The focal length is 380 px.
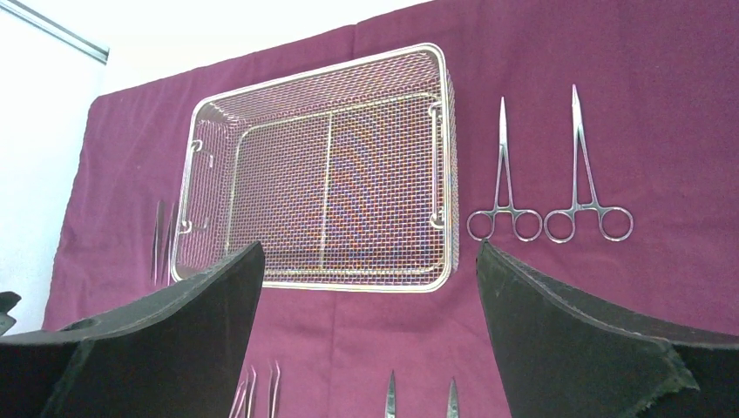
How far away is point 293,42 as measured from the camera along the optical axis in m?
0.561

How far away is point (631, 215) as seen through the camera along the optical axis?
33.4 centimetres

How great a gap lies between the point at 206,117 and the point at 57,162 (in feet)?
1.464

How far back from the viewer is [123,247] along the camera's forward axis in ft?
2.019

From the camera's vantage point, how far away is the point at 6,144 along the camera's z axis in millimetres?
665

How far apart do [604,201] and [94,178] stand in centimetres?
81.5

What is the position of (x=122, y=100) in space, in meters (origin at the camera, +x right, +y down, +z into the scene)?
(-0.481, -0.209, 0.715)

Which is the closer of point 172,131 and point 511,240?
point 511,240

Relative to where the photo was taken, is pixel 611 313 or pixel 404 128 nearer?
pixel 611 313

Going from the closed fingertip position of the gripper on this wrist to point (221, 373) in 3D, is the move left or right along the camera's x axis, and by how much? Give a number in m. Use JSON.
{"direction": "left", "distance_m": 0.041}

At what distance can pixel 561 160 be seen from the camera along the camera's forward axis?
36.9 centimetres

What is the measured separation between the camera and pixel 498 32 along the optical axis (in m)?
0.426

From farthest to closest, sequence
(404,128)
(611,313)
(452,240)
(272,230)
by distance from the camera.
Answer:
(272,230) → (404,128) → (452,240) → (611,313)

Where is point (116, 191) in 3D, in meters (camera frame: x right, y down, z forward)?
(-0.452, -0.032, 0.657)

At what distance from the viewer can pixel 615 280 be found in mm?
329

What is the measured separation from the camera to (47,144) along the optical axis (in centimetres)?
71.8

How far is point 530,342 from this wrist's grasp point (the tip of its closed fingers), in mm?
69

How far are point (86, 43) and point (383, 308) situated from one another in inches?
33.11

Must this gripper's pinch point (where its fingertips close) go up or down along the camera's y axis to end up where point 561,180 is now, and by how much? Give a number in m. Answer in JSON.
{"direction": "up", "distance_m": 0.045}

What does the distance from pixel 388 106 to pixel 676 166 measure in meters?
0.298

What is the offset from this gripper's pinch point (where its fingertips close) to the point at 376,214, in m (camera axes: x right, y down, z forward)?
(0.007, -0.011, 0.292)

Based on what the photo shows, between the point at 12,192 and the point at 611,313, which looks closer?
the point at 611,313

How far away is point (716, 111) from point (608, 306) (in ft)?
1.175

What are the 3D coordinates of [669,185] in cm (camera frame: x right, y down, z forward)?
(26.2, -2.1, 32.8)

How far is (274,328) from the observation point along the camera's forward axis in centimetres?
46.3

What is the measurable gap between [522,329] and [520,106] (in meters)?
0.347

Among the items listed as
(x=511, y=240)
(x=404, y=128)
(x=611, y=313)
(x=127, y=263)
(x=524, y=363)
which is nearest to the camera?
(x=611, y=313)
